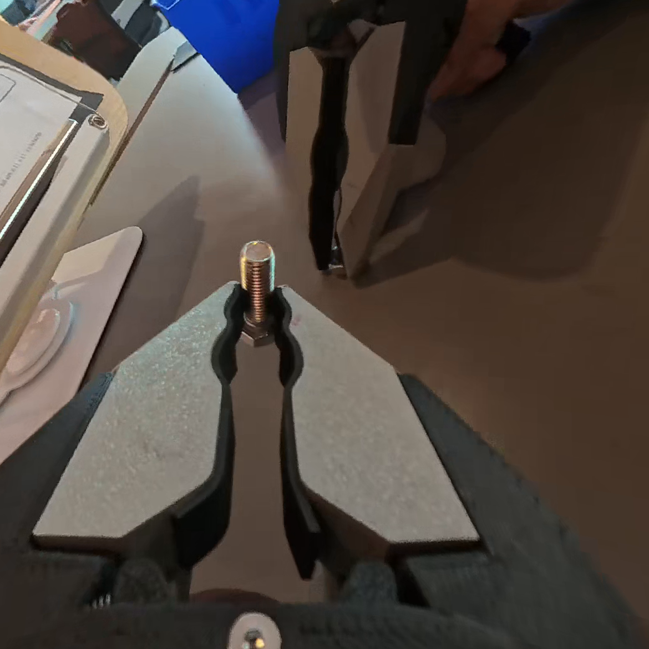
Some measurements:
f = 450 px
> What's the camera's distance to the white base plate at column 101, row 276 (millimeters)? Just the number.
355
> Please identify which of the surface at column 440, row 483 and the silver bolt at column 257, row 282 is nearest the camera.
surface at column 440, row 483
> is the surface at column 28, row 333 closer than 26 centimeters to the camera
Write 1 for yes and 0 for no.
0
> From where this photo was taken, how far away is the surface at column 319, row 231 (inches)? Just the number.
8.7
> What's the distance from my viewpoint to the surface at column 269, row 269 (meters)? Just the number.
0.127
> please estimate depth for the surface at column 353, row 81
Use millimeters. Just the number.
185
